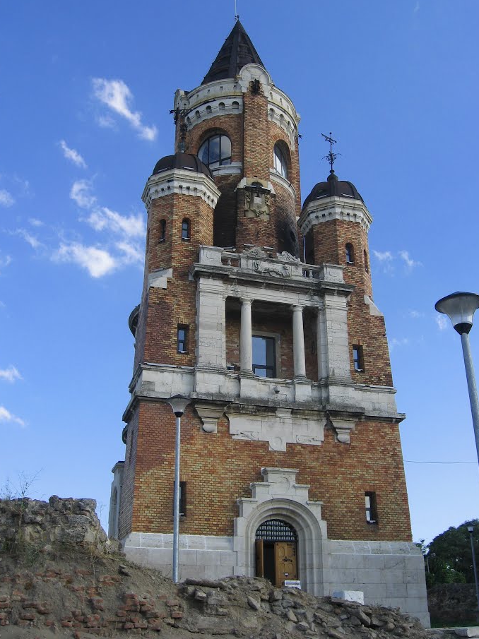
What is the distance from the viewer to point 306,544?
23231mm

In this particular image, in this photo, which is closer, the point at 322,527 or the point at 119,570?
the point at 119,570

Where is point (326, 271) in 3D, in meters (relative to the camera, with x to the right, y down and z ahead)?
(3.23, -1.78, 27.63)

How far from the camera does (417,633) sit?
16.1m

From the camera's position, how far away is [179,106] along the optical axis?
35476 millimetres

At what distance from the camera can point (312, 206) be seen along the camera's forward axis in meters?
30.0

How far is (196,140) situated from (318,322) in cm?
1163

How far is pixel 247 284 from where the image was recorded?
26566 mm

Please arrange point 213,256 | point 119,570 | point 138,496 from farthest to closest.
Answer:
point 213,256 > point 138,496 > point 119,570

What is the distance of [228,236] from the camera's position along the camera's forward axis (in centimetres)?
3023

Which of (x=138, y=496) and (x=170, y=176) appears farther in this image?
(x=170, y=176)

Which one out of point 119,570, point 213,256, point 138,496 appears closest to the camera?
point 119,570

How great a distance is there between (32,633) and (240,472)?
11.9 meters

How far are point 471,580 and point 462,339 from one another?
47.0 meters

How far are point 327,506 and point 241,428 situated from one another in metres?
3.69

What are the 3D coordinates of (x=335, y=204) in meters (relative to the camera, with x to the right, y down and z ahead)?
(3.85, -4.60, 29.72)

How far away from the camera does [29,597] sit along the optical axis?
496 inches

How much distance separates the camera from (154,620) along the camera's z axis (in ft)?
43.6

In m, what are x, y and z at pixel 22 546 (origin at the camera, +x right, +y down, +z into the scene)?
(-3.89, 4.09, 13.53)

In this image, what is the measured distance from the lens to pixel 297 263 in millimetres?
27641

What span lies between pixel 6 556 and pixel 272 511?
11.4 m

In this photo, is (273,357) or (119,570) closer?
(119,570)

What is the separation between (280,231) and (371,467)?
10.8 meters
